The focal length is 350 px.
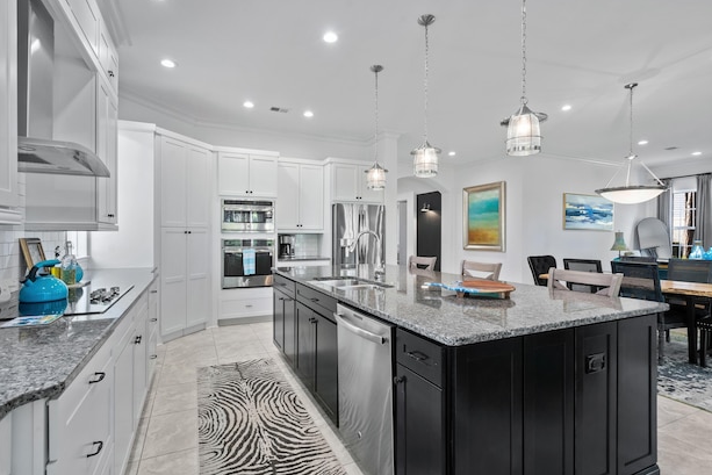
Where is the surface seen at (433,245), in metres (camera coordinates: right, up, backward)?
(1.92, -0.21, -8.68)

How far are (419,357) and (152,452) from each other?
1.76m

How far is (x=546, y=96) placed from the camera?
14.0 feet

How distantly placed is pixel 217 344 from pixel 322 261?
1983mm

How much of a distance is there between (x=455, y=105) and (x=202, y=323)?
172 inches

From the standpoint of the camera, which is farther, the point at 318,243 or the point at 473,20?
the point at 318,243

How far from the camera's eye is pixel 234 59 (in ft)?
11.3

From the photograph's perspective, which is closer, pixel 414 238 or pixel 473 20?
pixel 473 20

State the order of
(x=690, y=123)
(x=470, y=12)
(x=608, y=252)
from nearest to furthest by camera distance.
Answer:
(x=470, y=12)
(x=690, y=123)
(x=608, y=252)

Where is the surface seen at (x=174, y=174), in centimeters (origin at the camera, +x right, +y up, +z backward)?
(-217, 75, -417)

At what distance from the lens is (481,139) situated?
6.13m

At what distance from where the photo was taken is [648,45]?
10.3 feet

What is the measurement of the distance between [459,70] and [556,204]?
4729mm

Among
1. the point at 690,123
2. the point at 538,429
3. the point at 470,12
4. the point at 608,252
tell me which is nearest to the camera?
the point at 538,429

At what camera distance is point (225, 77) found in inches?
150

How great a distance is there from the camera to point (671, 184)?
7889 mm

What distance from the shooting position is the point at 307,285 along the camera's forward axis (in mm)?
2594

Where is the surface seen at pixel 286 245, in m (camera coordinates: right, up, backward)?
(-1.11, -0.13, -5.54)

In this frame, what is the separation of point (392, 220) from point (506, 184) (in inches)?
112

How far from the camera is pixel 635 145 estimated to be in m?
6.38

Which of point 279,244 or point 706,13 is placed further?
point 279,244

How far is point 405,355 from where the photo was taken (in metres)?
1.46

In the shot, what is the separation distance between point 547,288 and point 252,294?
385 cm
